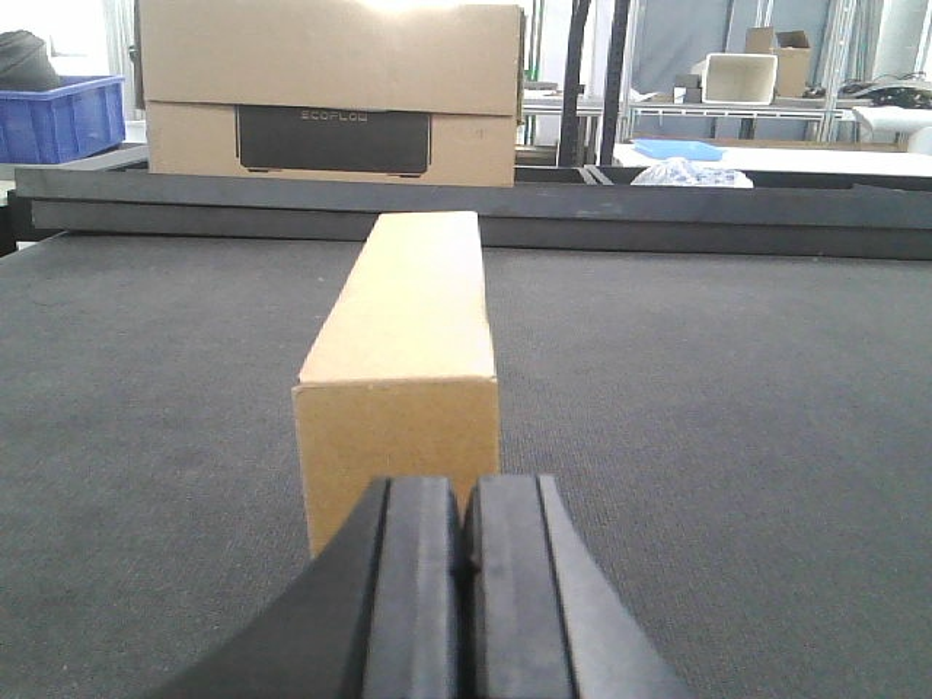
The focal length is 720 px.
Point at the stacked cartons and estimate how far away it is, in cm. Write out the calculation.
Pixel: (326, 95)
Edges: (144, 93), (519, 93)
Apparent size = 519 − 144 = 375 px
Physical size ≈ 46.6 cm
Distance from the camera = focal length × physical size / apparent size = 720 × 46.6 / 375 = 89.5 cm
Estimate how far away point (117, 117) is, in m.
1.815
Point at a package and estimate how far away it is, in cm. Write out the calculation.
Pixel: (402, 366)
Edges: (293, 391), (495, 368)
Apparent size = √((495 − 293)² + (391 − 368)²) = 203 px
Physical size ≈ 5.1 cm
Distance from the camera = focal length × physical size / apparent size = 720 × 5.1 / 203 = 18.1 cm
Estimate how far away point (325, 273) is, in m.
0.793
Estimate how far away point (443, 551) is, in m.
0.092
